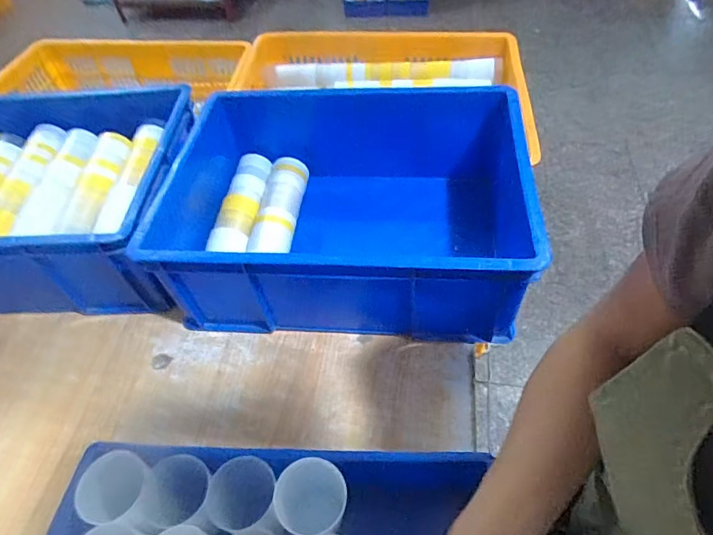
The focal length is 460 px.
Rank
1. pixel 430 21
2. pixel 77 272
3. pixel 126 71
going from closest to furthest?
pixel 77 272 → pixel 126 71 → pixel 430 21

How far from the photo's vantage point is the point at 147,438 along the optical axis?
0.548 metres

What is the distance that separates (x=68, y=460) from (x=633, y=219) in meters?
1.726

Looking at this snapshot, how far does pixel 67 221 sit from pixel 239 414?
37.0 centimetres

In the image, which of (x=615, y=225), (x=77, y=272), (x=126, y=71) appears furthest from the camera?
(x=615, y=225)

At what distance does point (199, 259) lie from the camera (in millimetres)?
519

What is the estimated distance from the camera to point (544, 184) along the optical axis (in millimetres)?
1756

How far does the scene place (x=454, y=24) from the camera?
2.420 meters

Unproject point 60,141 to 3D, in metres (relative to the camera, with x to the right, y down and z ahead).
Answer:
(-0.486, -0.206, 0.755)

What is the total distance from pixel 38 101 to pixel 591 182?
5.625 feet

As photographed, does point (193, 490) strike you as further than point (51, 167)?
No

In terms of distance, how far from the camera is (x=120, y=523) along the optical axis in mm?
411

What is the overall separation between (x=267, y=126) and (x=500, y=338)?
473 millimetres

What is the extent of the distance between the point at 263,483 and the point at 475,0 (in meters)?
2.580

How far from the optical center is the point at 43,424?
0.576 metres

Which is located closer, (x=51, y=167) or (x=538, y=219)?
(x=538, y=219)

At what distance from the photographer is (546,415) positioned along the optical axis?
357 mm

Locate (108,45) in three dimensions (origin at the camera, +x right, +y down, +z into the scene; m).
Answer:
(-0.611, -0.546, 1.135)

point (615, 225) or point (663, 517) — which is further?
point (615, 225)

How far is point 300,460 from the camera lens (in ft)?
1.390

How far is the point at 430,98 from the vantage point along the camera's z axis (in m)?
0.676

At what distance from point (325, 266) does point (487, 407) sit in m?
0.974

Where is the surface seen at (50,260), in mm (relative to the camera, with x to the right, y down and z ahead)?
(-383, -9, 577)
